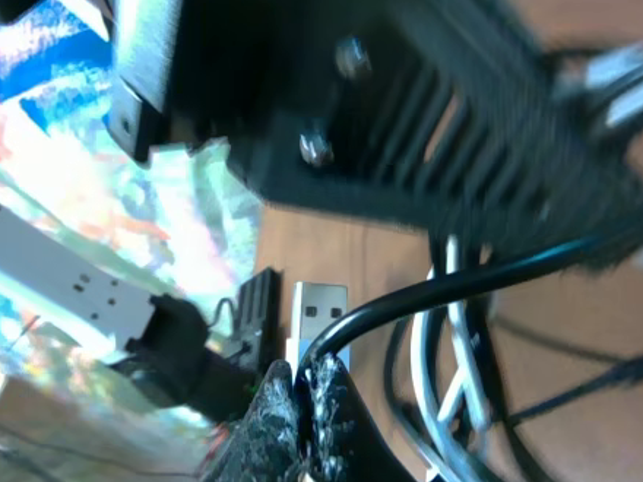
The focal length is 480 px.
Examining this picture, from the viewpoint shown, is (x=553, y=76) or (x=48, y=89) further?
(x=48, y=89)

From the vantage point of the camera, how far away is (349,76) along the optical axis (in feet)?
0.312

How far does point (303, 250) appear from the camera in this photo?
2.190ft

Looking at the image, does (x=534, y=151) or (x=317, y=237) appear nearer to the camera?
(x=534, y=151)

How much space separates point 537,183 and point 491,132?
12 mm

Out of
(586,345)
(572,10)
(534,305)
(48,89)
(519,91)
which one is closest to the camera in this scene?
(519,91)

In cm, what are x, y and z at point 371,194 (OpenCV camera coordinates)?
(1.1, -1.0, 10.4)

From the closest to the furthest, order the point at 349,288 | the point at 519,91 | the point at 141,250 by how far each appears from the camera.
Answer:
the point at 519,91
the point at 349,288
the point at 141,250

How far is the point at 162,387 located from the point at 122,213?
0.711 m

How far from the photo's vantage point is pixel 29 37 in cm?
83.3

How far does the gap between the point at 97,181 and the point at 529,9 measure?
86.4cm

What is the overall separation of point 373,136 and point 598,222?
45 mm

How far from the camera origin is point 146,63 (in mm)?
94

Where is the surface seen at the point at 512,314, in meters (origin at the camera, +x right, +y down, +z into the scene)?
(0.149, 0.058, 0.381)

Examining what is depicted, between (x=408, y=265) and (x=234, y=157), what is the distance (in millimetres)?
403

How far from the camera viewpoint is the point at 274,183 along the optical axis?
0.110 m

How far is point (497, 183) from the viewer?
0.305ft

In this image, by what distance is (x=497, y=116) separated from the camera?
0.087 meters

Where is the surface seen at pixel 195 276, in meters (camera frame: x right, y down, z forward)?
(-0.311, 0.088, 1.153)

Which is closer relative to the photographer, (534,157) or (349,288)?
(534,157)

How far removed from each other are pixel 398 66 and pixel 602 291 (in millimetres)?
318

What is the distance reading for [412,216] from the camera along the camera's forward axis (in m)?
0.104

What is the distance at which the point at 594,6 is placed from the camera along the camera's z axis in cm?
56.7
